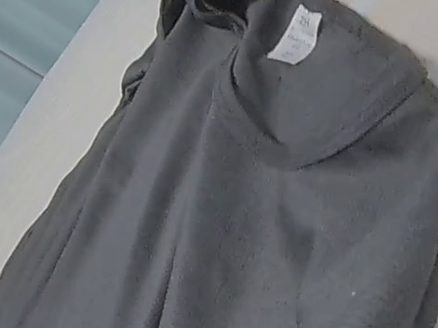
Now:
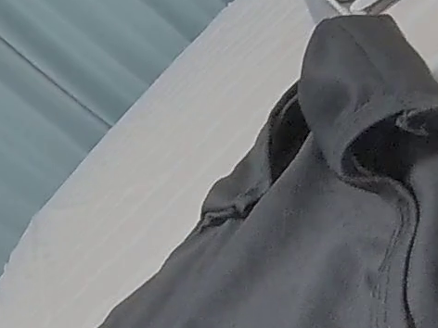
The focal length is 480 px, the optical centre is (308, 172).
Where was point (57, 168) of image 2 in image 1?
[1, 127]
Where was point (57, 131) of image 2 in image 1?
out of view
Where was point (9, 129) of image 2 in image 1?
out of view
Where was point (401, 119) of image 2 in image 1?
out of view
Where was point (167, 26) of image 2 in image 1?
out of view
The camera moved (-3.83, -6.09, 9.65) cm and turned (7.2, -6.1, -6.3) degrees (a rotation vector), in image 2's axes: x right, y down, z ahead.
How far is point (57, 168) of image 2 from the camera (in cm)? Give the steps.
In image 1: (1, 127)
Lens distortion: too large to triangulate
Depth by eye: about 168.0 cm
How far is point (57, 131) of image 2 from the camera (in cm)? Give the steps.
In image 1: out of view, so can't triangulate
Depth by eye: about 161.1 cm
